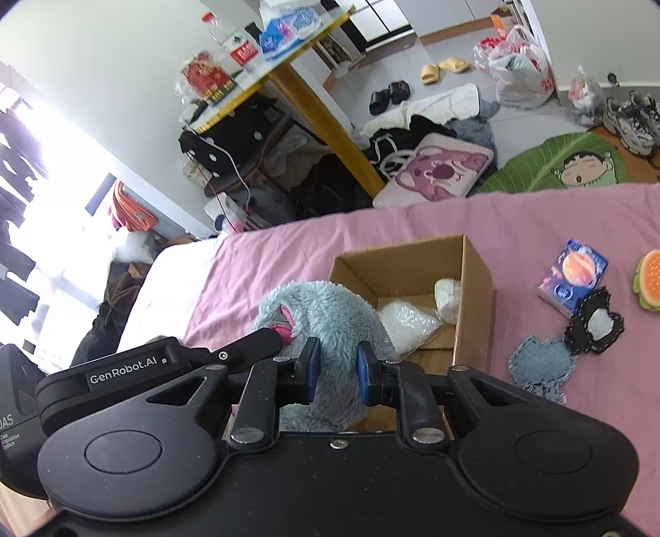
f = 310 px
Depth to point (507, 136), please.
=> It's 95.8 centimetres away.
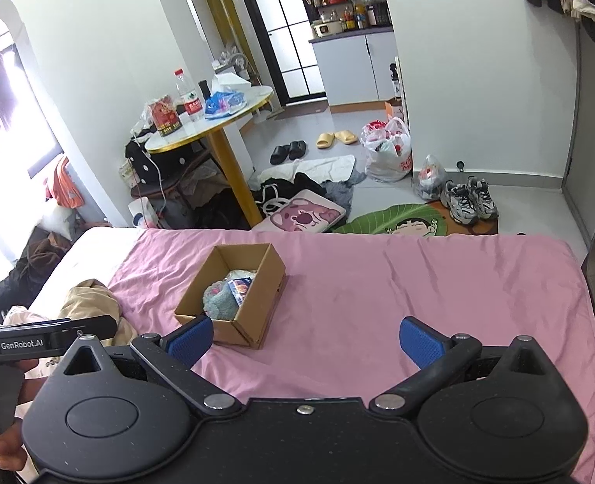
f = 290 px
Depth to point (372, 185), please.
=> It's 154.0 centimetres away.
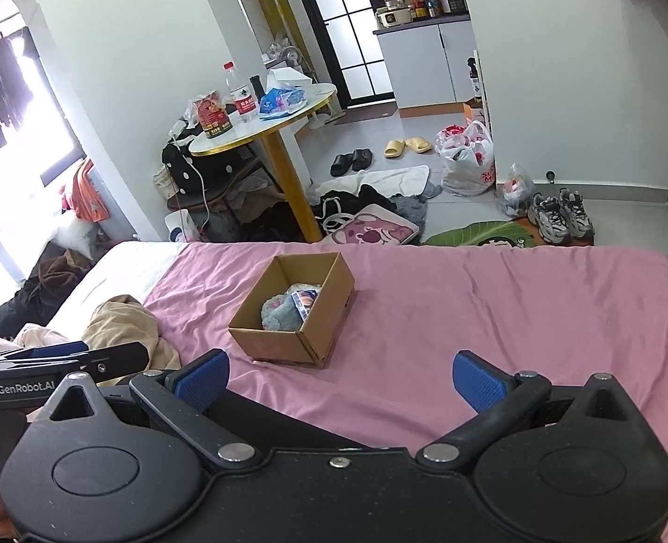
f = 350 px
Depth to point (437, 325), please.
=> It's 54.3 centimetres away.
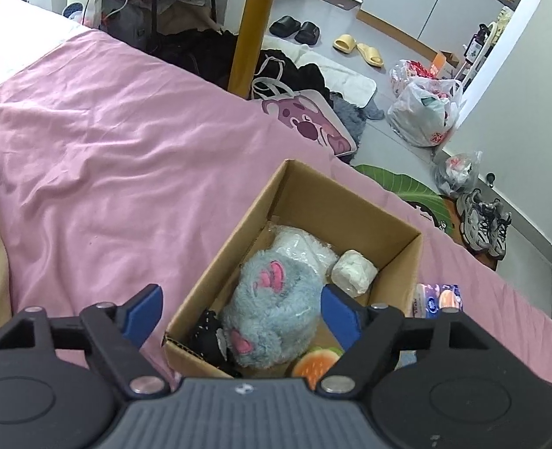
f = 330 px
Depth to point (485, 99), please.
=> It's 97.6 centimetres away.
